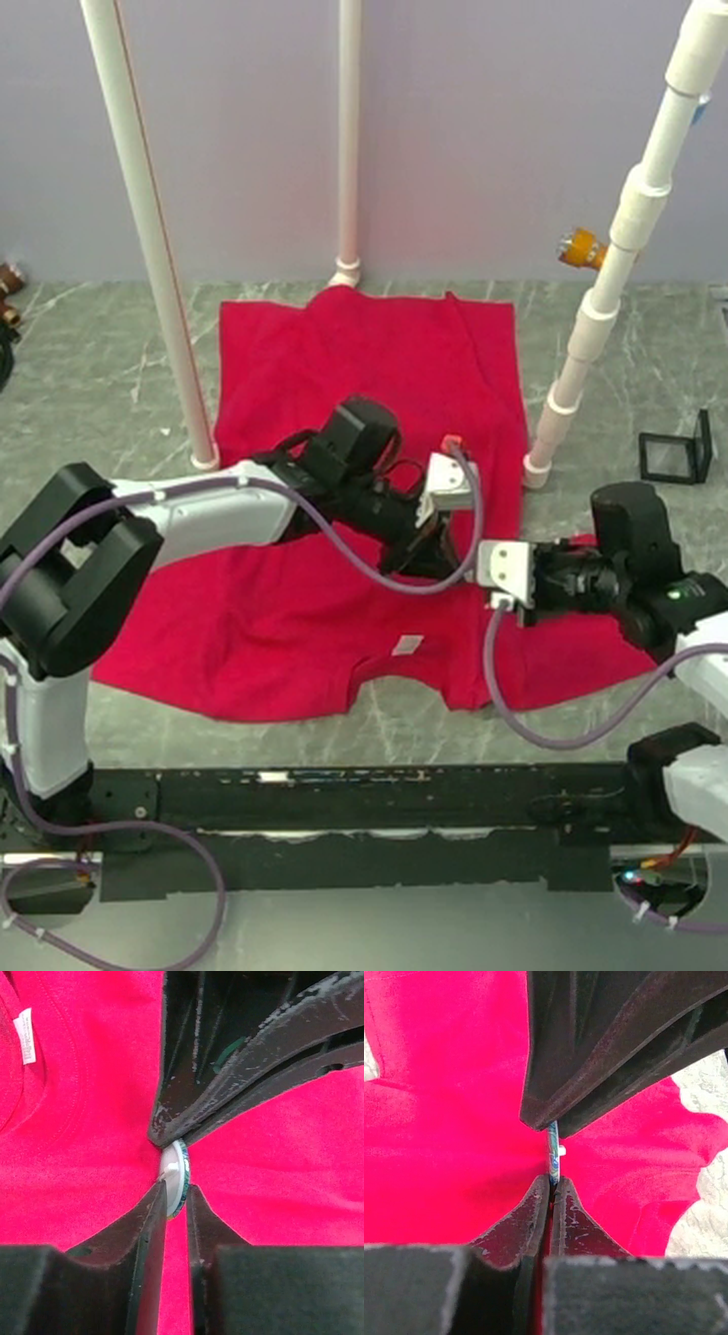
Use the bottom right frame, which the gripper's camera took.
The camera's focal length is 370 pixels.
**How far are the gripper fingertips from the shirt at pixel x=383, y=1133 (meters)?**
0.119 meters.

